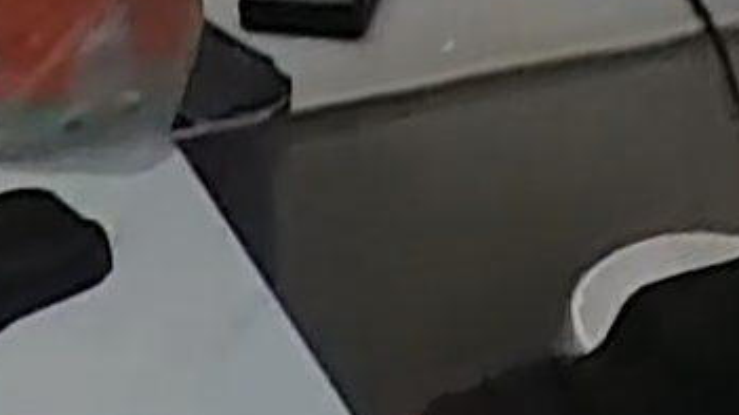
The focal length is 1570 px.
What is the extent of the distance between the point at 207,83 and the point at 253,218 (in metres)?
0.074

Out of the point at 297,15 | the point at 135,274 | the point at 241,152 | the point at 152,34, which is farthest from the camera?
the point at 297,15

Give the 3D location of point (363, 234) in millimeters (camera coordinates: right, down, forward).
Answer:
(-3, 15, 844)

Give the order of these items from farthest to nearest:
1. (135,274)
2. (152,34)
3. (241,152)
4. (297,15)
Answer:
1. (297,15)
2. (241,152)
3. (152,34)
4. (135,274)

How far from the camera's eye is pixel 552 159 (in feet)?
2.939

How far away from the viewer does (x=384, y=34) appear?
2.934 feet

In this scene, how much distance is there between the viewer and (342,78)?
2.795ft

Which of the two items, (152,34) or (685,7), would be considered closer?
(152,34)

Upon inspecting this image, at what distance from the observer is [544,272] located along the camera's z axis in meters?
0.897

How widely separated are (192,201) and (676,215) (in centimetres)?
42.1

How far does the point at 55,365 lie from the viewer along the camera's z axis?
0.538 m

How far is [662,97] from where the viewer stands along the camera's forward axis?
92.1 centimetres

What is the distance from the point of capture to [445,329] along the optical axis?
0.874 meters

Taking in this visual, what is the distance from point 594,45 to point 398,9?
0.115 meters

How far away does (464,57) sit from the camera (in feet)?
2.881

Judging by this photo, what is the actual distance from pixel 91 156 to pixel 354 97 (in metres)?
0.249

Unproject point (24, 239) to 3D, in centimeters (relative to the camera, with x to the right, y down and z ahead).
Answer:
(-12.1, 1.1, 54.6)

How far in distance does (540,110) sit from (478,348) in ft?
0.453

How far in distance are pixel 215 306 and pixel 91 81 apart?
0.109 meters

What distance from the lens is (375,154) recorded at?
0.843m

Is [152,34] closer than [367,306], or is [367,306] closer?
[152,34]

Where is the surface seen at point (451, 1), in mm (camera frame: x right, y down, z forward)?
(49, -123, 942)

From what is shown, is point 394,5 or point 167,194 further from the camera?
point 394,5
